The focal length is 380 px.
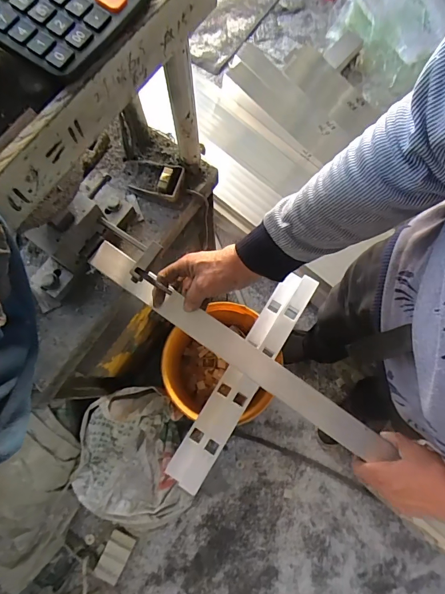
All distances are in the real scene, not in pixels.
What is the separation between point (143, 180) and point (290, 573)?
1154 millimetres

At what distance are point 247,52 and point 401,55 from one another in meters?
0.662

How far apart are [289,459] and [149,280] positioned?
90.5cm

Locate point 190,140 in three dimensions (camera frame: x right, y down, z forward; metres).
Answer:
(-0.046, -0.228, 0.542)

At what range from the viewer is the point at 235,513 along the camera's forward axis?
1.156 m

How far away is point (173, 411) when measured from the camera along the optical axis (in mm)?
942

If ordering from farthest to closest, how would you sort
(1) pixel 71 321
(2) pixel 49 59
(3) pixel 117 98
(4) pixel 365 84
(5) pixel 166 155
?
(4) pixel 365 84 → (5) pixel 166 155 → (1) pixel 71 321 → (3) pixel 117 98 → (2) pixel 49 59

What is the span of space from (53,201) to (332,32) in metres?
1.647

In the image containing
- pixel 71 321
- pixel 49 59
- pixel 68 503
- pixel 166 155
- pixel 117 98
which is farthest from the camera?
pixel 68 503

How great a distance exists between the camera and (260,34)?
4.967ft

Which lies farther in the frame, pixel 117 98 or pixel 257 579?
pixel 257 579

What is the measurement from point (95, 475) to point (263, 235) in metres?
0.838

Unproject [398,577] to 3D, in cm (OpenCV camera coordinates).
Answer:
(50.5, 80.2, 110.2)

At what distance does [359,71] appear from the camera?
1.492 m

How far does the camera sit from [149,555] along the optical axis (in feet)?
3.699

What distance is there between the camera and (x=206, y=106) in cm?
129.4

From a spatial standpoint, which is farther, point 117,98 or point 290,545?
point 290,545

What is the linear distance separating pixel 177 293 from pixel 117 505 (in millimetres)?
677

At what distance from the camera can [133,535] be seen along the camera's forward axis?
3.661 ft

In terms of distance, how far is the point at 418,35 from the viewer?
1445 mm

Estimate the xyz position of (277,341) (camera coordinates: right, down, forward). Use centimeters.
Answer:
(12.3, 9.8, 84.9)

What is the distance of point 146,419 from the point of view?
1.001 m

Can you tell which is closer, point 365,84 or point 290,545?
point 290,545
